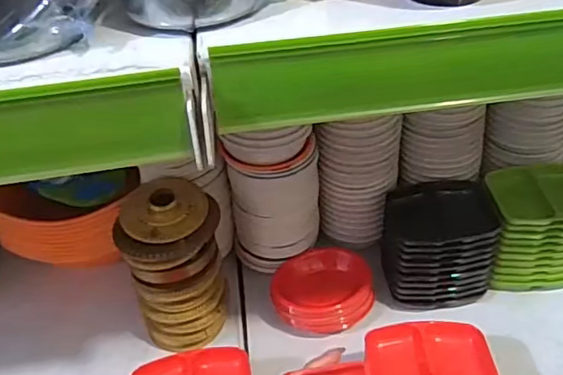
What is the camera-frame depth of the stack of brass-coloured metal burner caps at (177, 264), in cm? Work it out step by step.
Edges: (162, 177), (178, 352)
True span parallel to the image plane: about 16.5 cm
Span in the image = sqrt((178 - 162)^2 + (352 - 177)^2) = 176 px
Focal length: about 550 px
Distance = focal length * true span / span in the image = 550 * 16.5 / 176 = 51.6 cm
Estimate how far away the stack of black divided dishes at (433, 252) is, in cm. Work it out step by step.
Edges: (440, 180), (440, 308)
True span parallel to the image plane: about 13.0 cm
Span in the image = 308 - 180 = 128 px
Distance = focal length * true span / span in the image = 550 * 13.0 / 128 = 55.9 cm
